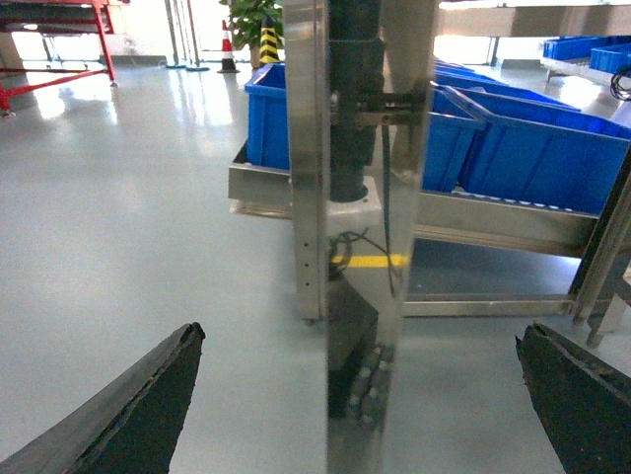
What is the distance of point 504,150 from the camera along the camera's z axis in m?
0.812

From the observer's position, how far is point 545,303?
35.95 inches

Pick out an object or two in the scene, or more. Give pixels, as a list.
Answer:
- steel rack post (355,197)

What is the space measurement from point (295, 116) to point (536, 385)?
0.632 metres

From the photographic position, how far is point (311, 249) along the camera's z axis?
0.801m

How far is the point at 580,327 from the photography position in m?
0.916

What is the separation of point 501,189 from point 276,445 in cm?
68.9

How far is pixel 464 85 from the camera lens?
1417mm

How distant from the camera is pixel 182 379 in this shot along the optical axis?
91mm

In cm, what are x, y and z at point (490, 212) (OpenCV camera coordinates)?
(35.7, -7.0, 83.2)

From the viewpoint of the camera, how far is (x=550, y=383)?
0.087m

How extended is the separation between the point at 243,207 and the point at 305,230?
0.156m

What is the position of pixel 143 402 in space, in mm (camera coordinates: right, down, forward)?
(-35, 30, 76)

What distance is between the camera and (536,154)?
81.8cm

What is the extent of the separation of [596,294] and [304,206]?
64.9 cm
